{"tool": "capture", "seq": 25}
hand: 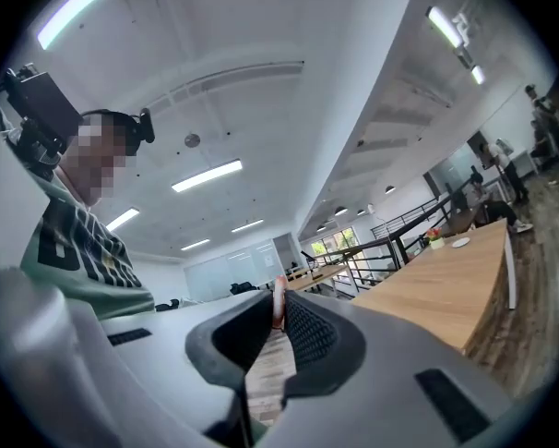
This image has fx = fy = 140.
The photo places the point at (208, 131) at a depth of 2.1 m.
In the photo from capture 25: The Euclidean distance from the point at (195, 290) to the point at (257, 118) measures 6.8 m.
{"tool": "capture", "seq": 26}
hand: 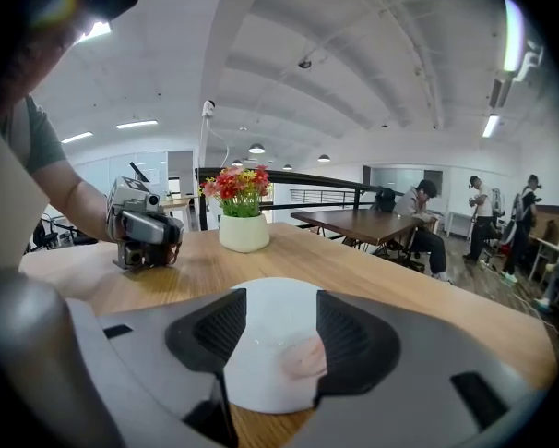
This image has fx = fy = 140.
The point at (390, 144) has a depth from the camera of 4.3 m.
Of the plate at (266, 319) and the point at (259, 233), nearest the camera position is the plate at (266, 319).
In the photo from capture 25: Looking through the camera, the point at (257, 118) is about 2.3 m away.
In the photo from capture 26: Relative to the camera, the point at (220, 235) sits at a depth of 0.3 m.
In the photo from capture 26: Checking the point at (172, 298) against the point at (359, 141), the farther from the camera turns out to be the point at (359, 141).
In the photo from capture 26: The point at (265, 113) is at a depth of 3.9 m.
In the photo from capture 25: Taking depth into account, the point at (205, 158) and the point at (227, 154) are 0.5 m apart.
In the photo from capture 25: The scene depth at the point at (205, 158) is 2.7 m.
